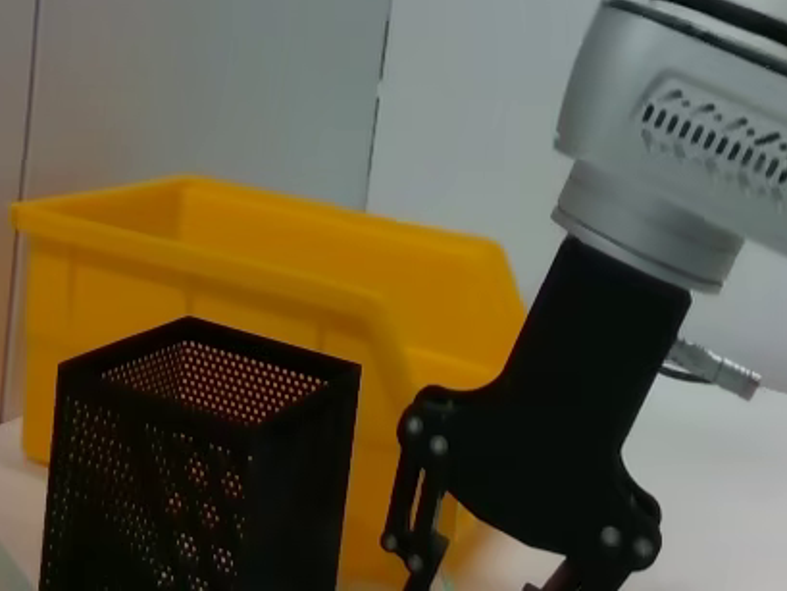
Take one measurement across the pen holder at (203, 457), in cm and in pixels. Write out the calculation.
True size ≈ 9.8 cm
Edge pixels: (50, 448), (349, 474)
Size in the image = √((349 - 50)² + (474 - 448)²) = 300 px
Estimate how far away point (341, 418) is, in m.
0.38
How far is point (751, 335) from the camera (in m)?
0.82
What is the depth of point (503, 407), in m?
0.34
